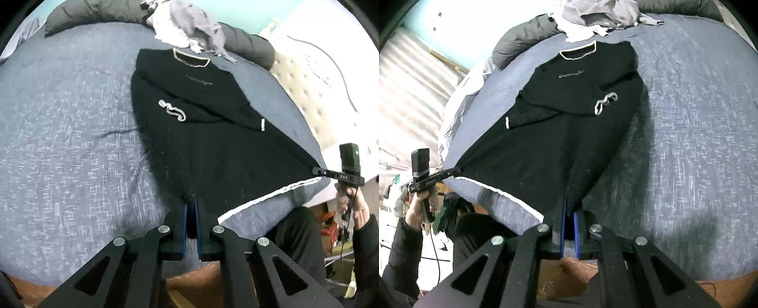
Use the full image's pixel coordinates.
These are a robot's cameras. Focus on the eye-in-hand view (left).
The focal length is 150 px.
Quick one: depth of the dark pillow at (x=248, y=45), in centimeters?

roughly 77.9 centimeters

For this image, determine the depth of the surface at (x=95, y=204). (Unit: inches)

roughly 7.2 inches

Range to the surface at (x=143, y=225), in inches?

roughly 8.0 inches

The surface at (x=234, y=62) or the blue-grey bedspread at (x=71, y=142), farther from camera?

the surface at (x=234, y=62)

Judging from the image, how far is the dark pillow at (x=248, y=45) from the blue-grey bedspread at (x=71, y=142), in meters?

roughly 1.226 meters

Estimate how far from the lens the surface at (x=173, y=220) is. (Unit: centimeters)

roughly 9.0 centimeters

